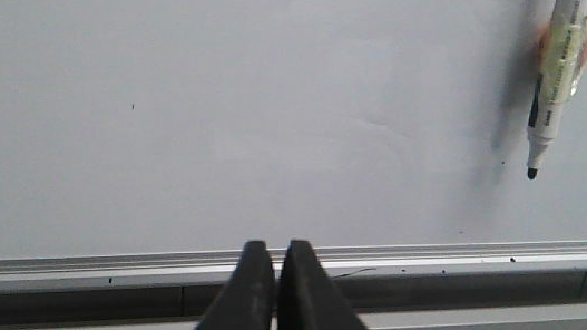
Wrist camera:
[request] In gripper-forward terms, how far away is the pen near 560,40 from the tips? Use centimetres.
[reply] 16.2cm
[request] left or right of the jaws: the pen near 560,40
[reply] right
